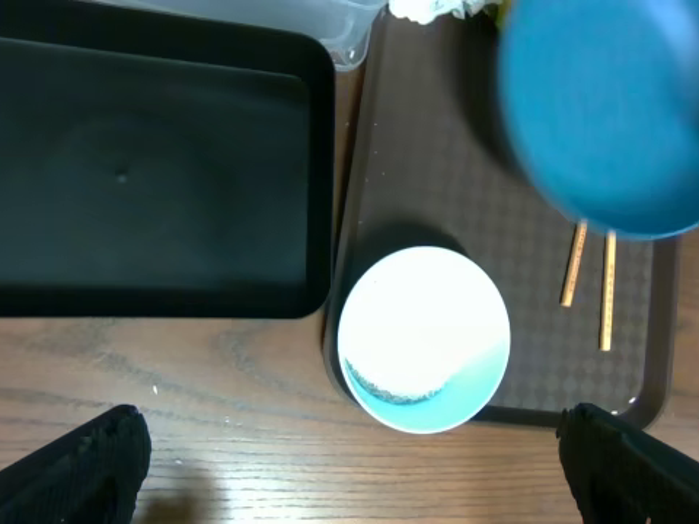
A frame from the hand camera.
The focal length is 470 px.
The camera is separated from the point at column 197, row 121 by 0.324 meters.
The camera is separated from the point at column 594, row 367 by 0.389 meters.
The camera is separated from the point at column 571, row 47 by 0.312 meters.
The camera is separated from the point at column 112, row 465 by 0.083 meters.
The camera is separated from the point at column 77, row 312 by 0.297 meters.
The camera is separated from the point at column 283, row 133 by 0.338 meters.
